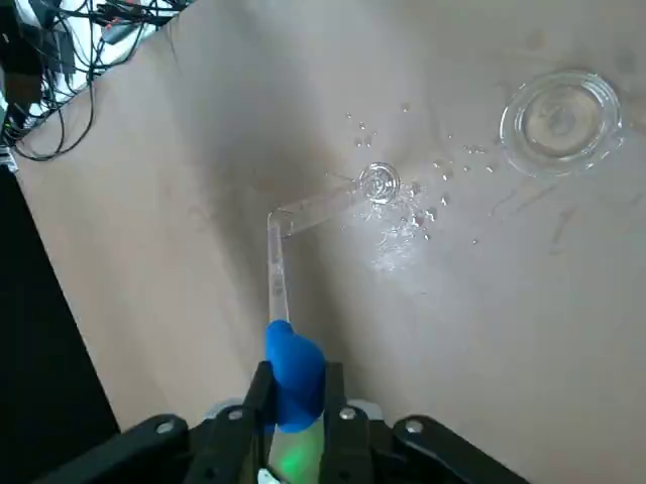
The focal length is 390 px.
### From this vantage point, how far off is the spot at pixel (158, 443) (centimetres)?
9.6

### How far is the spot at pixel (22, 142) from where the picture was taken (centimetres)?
112.1

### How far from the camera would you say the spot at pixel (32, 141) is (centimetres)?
109.0

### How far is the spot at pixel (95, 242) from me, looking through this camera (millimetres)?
1066

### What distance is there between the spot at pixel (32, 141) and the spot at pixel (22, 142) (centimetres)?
6.1

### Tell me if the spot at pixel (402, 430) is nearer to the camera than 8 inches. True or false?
true

